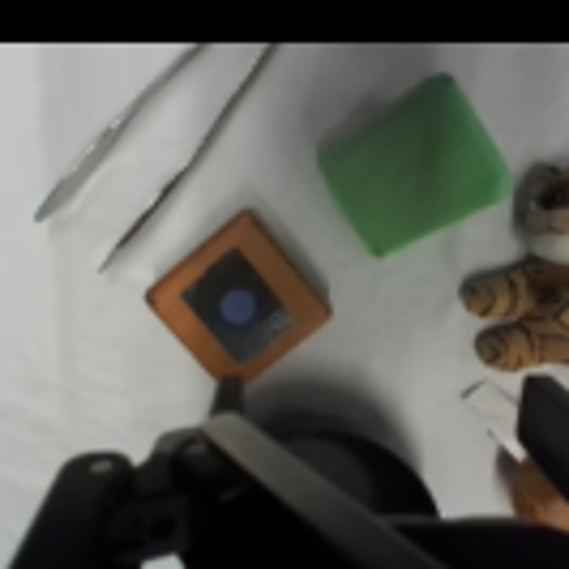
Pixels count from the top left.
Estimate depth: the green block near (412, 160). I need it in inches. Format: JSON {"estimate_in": 12.1}
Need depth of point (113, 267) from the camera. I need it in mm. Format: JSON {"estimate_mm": 363}
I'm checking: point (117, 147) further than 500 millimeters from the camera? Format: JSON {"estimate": false}
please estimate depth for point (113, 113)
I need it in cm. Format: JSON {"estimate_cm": 34.5}
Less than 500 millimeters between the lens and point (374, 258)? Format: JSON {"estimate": true}
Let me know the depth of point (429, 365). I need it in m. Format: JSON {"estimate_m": 0.373}
